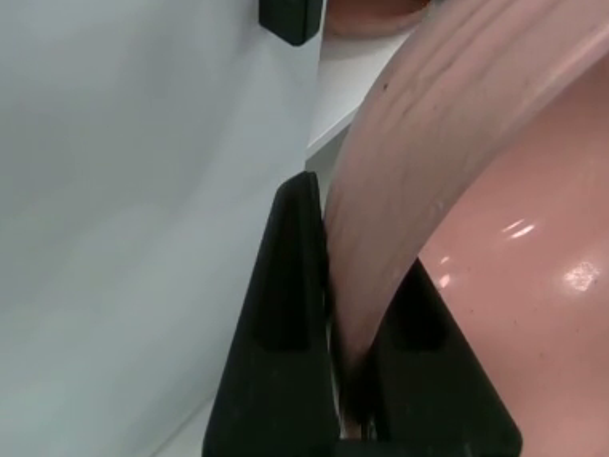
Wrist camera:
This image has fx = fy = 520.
In camera coordinates, pixel [504, 221] has a depth of 0.148 m.
A string stretched from pixel [608, 401] to pixel [513, 313] would measure 0.038 m.
Seen from the camera, pixel [582, 441] lies at a depth of 0.151 m.
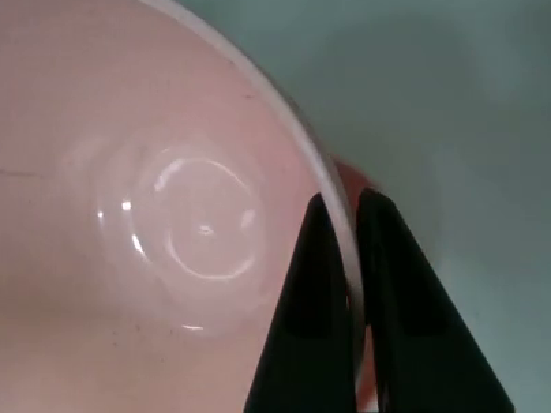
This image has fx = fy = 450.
In camera coordinates, pixel [75, 398] has a depth of 0.169 m.
A string stretched from pixel [36, 120] to pixel [167, 183] would measure 0.048 m.
Seen from the camera, pixel [77, 14] lies at a depth of 0.129 m.
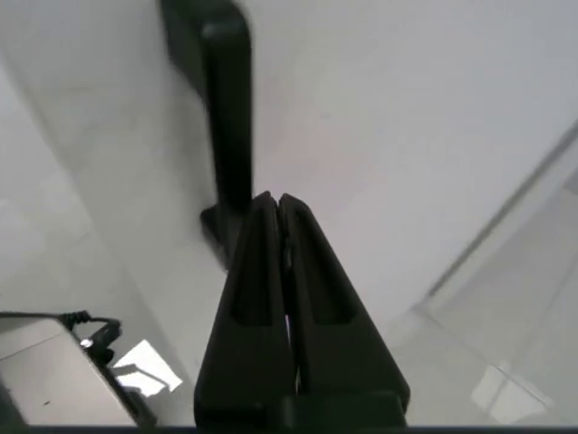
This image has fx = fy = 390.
In camera coordinates, pixel [43, 385] has a depth of 0.414 m.
A string stretched from pixel [7, 369] to pixel [62, 371] would measure 0.064 m.
Seen from the camera, pixel [24, 345] lies at a depth of 0.442 m.
